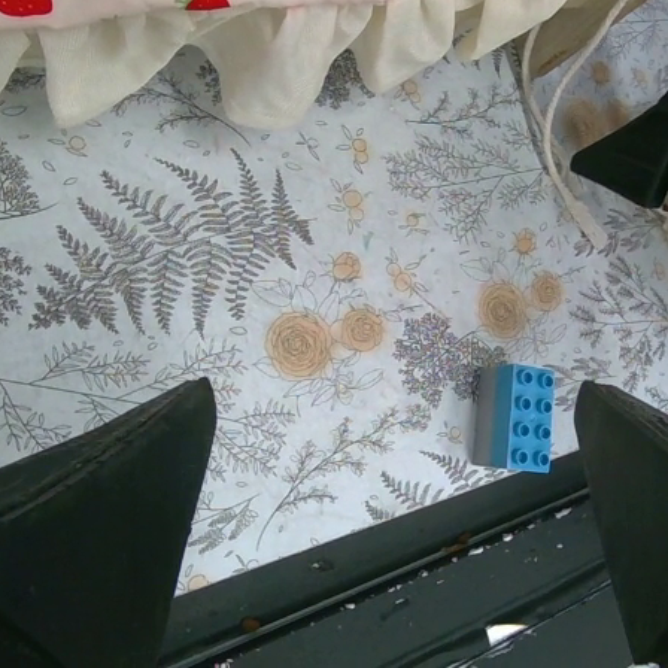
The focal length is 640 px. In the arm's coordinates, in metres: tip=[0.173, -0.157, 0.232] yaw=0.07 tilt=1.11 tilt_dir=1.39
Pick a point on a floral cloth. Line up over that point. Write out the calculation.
Floral cloth: pixel (27, 276)
Going straight down, the gripper lands at: (213, 416)
Gap right in the image ~ -0.095 m
Gap up in the image ~ 0.067 m
Image right, in the arm's axes = (cos(yaw), sin(yaw)) = (cos(0.07), sin(0.07)) = (0.998, 0.070)
Image up, in the arm's axes = (-sin(yaw), cos(yaw)) = (-0.070, 0.998)
Move = gap right * image right + gap up * image up = -0.095 * (0.998, 0.070) + 0.067 * (-0.070, 0.998) = (-0.100, 0.060) m
Target = tip + move = (0.173, -0.157) + (-0.100, 0.060) = (0.073, -0.097) m
Distance to move = sqrt((-0.100)**2 + 0.060**2) = 0.117 m
Lined up before the move (within 0.02 m)? 0.117 >= 0.02, so no
